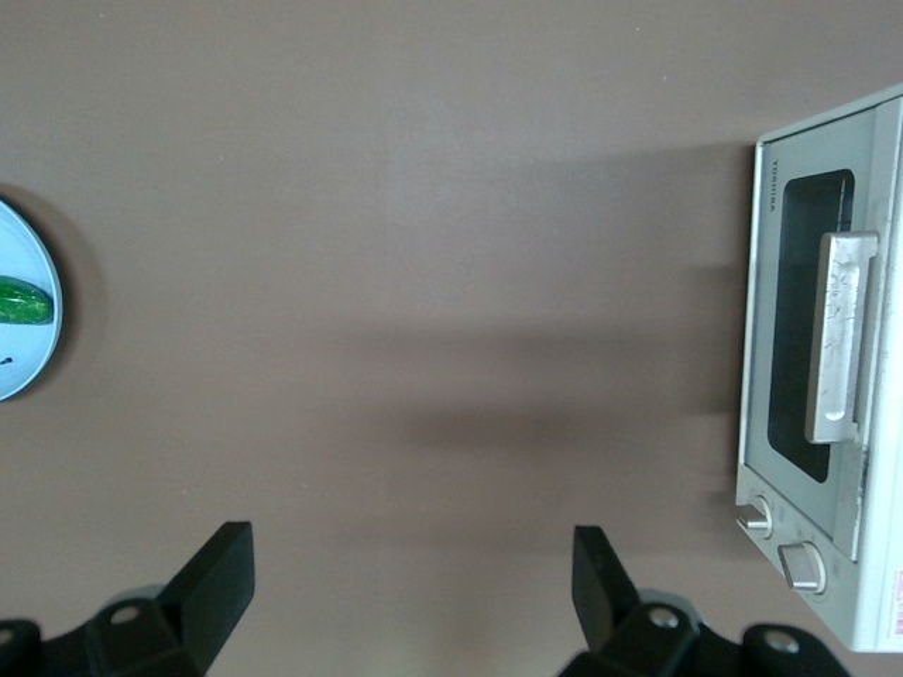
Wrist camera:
Which half of the photo would you search to find the handle, right or left? Answer: right
Which direction, right or left, would you tug the handle to get it farther from the middle of the image? Answer: right
